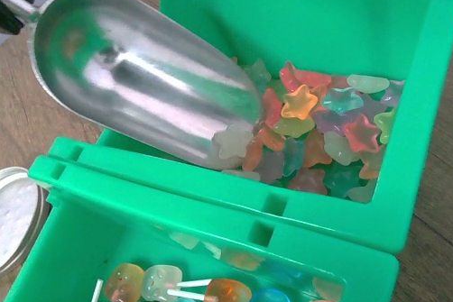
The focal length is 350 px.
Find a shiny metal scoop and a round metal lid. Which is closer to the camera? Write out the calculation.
Shiny metal scoop: at (111, 59), depth ≈ 15.9 cm
Round metal lid: at (9, 207), depth ≈ 26.2 cm
Compare the depths: 15.9 < 26.2
Answer: shiny metal scoop
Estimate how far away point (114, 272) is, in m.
0.191
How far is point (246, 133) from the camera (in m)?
0.189
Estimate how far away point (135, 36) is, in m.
0.158
